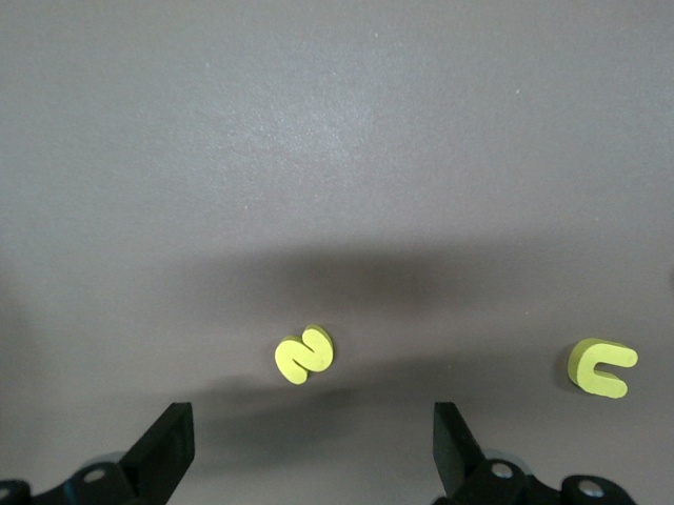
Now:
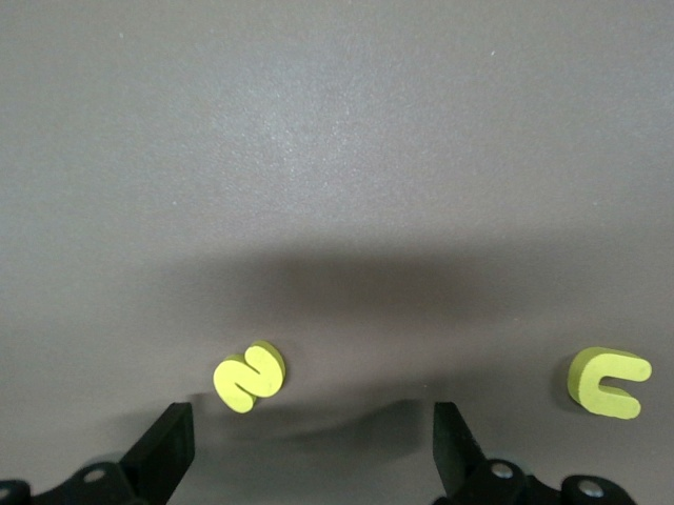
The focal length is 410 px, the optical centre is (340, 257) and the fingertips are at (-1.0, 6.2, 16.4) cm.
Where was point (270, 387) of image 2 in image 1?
[322, 363]
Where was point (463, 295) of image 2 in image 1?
[476, 289]
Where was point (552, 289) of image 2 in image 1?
[555, 285]
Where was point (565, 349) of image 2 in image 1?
[566, 339]
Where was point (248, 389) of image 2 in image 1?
[303, 365]
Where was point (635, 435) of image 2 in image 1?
[623, 412]
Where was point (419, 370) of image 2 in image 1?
[445, 353]
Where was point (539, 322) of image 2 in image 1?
[545, 315]
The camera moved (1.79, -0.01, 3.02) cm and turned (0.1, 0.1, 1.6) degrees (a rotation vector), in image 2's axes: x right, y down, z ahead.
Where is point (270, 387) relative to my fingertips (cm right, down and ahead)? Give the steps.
In image 1: (322, 363)
Lens distortion: small
With the camera's turn undone = (322, 363) rotated by (-0.1, -0.1, -1.6) degrees = (324, 364)
Disparity in x = 324 − 270 = 54 px
Pixels from centre = 324 − 340 = -16 px
Depth = (focal length × move right − pixels from centre × move ahead) ÷ disparity = (410 × 1.79 − (-16) × 3.02) ÷ 54 = (733.9 − (-48.32)) ÷ 54 = 782.22 ÷ 54 = 14.5 cm
Right of the camera = (x − centre x) × depth ÷ focal length = (270 − 340) × 14.5 ÷ 410 = -2.5 cm
Down from the camera = (y − centre y) × depth ÷ focal length = (387 − 257) × 14.5 ÷ 410 = 4.6 cm
Offset = (right, down, depth) − fingertips = (-2.5, 4.6, 14.5) − (-1.0, 6.2, 16.4) = (-1.5, -1.6, -1.9) cm
Between the fingers? maybe
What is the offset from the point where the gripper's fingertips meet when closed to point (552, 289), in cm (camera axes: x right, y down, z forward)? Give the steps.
In image 1: (555, 285)
Lens distortion: small
With the camera's turn undone = (555, 285) rotated by (-0.1, -0.1, -1.6) degrees = (555, 280)
Disparity in y = 280 − 289 = -9 px, too small to triangulate
Depth by eye ≈ 14.7 cm
Right of the camera = (x − centre x) × depth ÷ focal length = (552 − 340) × 14.7 ÷ 410 = 7.6 cm
Down from the camera = (y − centre y) × depth ÷ focal length = (289 − 257) × 14.7 ÷ 410 = 1.1 cm
Offset = (right, down, depth) − fingertips = (7.6, 1.1, 14.7) − (-1.0, 6.2, 16.4) = (8.6, -5.1, -1.7) cm
Between the fingers? no
